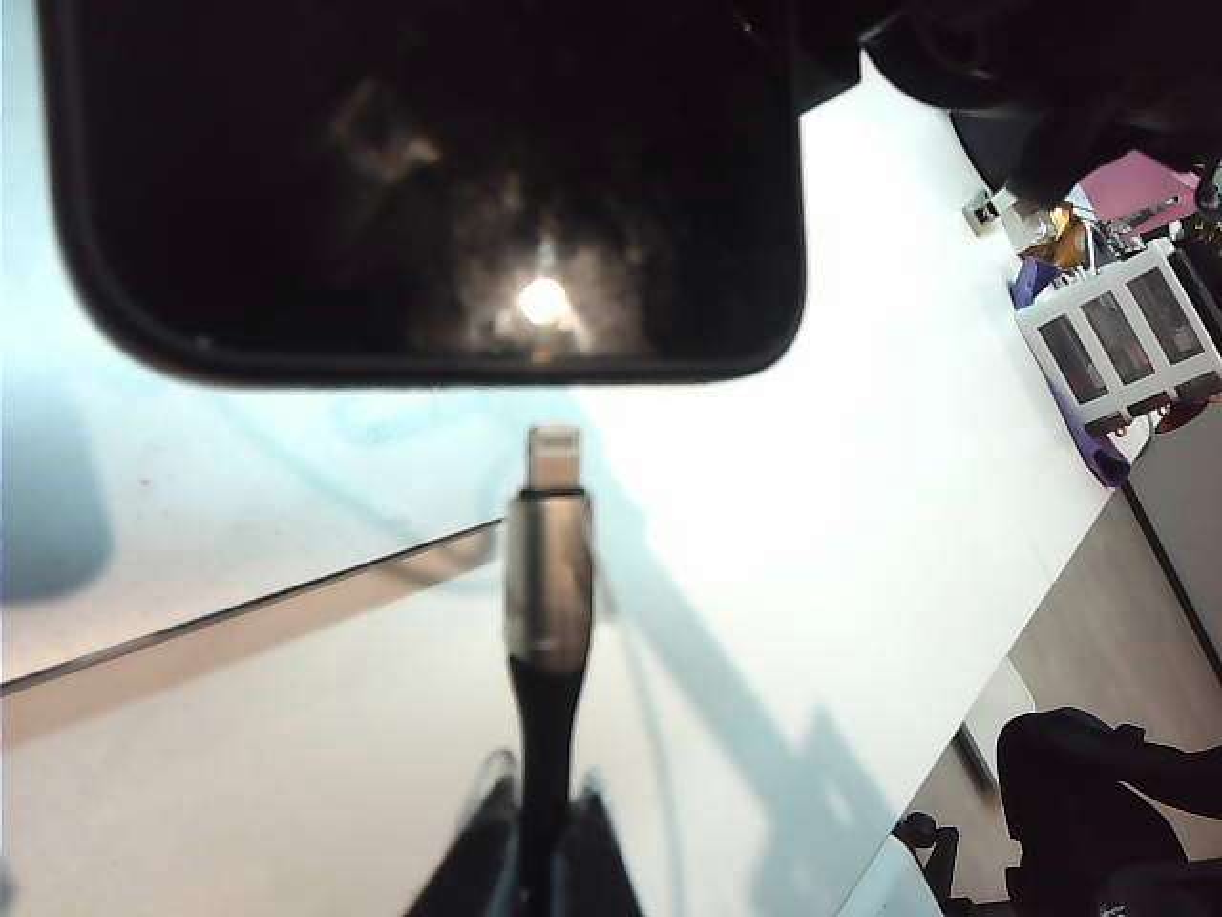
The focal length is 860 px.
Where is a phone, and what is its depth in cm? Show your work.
Position in the image: (422, 172)
Edges: (52, 192), (800, 192)
Size in the image = 800 − 52 = 748 px
True size ≈ 8.0 cm
Distance = focal length × true size / size in the image = 860 × 8.0 / 748 = 9.2 cm
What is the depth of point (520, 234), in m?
0.091
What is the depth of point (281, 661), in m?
0.229
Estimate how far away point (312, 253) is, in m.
0.080
